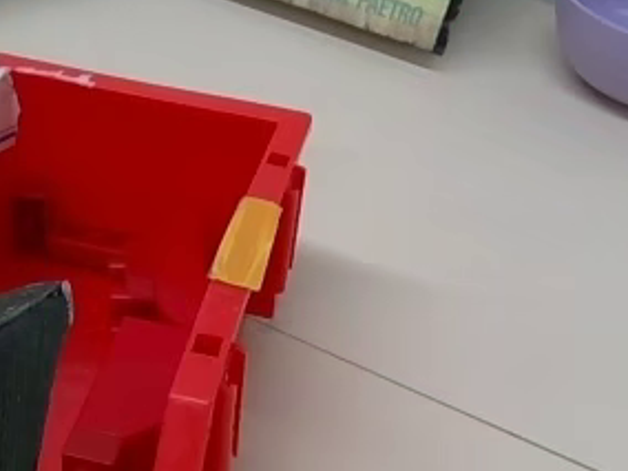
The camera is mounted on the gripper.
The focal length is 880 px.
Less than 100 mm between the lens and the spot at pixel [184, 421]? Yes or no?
no
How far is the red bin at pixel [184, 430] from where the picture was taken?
About 200 mm.
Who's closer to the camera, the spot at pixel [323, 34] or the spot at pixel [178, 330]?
The spot at pixel [178, 330], it seems.
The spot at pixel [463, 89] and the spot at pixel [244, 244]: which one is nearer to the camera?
The spot at pixel [244, 244].
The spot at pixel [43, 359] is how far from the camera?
About 93 mm from the camera.
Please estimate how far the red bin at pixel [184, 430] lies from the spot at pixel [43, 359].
Just about 112 mm.
